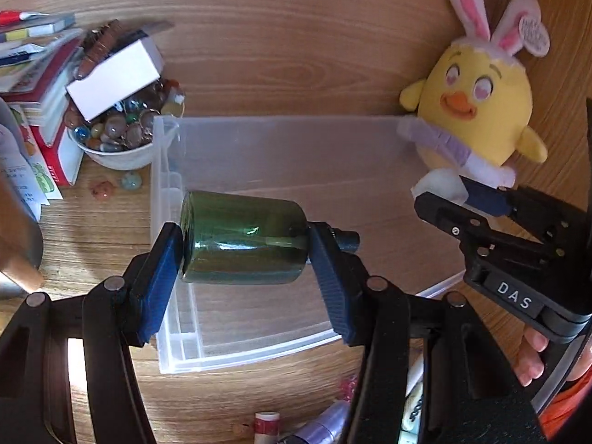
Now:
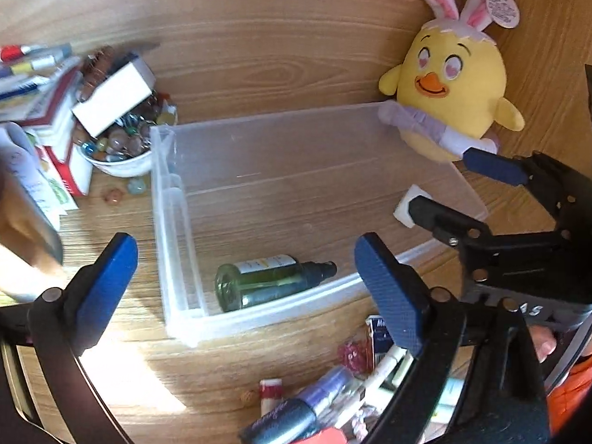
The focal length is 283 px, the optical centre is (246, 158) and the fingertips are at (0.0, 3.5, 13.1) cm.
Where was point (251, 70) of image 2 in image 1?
[270, 66]
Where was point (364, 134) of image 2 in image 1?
[382, 149]
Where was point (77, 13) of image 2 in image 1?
out of view
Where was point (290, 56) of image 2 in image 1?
[313, 55]
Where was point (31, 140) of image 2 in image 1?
[16, 118]
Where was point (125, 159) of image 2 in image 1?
[121, 150]
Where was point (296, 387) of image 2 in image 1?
[294, 421]
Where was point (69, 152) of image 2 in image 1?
[58, 135]
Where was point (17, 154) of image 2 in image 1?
out of view
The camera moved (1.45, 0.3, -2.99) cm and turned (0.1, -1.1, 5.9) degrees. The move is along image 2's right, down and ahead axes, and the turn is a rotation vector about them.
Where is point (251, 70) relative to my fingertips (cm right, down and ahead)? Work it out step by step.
In image 1: (270, 66)
Lens distortion: small
Without the rotation = (270, 66) rotated by (-0.1, 1.1, -5.9) degrees = (266, 64)
Parallax in x = 266 - 251 = 15 px
Pixels from centre = 266 - 246 = 20 px
Depth = (focal length · move right - pixels from centre · move ahead) / parallax = (283 · 1.45 - 20 · (-2.99)) / 15 = (410.35 - (-59.8)) / 15 = 470.15 / 15 = 31.3 cm
Right of the camera ≈ 0.6 cm
Down from the camera ≈ -10.0 cm
From the fingertips = (right, down, depth) - fingertips = (0.6, -10.0, 31.3) - (0.0, 3.5, 13.1) = (0.6, -13.5, 18.2) cm
Would the fingertips close on that exact spot? no
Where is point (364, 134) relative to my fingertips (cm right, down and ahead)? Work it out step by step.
In image 1: (382, 149)
Lens distortion: too large to triangulate
Estimated depth ≈ 29.1 cm
Right of the camera ≈ 13.0 cm
Down from the camera ≈ -2.6 cm
From the fingertips = (right, down, depth) - fingertips = (13.0, -2.6, 29.1) - (0.0, 3.5, 13.1) = (13.0, -6.1, 16.0) cm
Would the fingertips close on that exact spot? no
